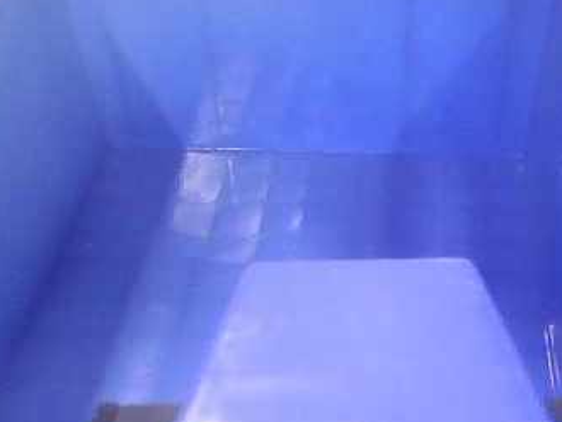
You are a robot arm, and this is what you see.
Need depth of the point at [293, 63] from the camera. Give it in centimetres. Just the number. 58.1
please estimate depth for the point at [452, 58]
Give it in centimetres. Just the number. 56.5
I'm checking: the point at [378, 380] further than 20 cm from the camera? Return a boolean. false
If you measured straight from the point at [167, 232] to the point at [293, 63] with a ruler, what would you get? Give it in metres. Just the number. 0.143
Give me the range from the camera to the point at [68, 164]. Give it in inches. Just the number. 22.2
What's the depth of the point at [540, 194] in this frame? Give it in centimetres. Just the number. 53.5
